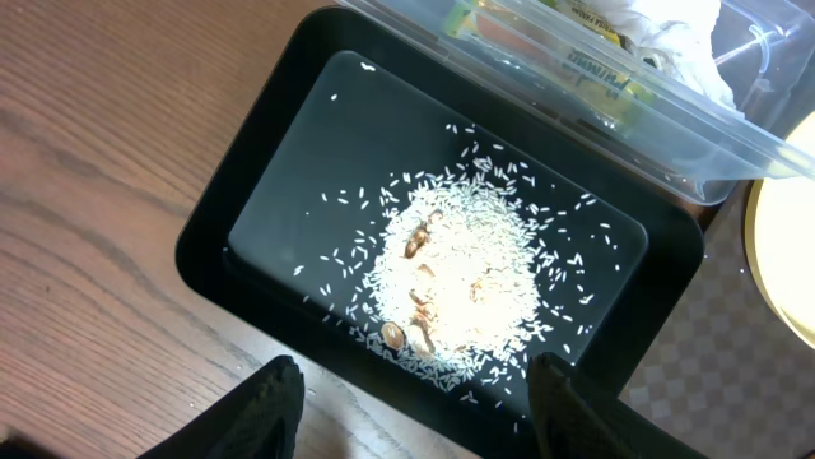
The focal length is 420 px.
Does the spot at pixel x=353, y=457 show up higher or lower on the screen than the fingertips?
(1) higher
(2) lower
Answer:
(2) lower
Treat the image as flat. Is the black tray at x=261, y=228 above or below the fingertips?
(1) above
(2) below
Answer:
(1) above
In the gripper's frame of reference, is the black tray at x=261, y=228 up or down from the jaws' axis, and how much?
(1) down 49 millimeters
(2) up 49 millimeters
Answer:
(1) down 49 millimeters
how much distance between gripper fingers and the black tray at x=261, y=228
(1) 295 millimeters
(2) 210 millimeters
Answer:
(2) 210 millimeters
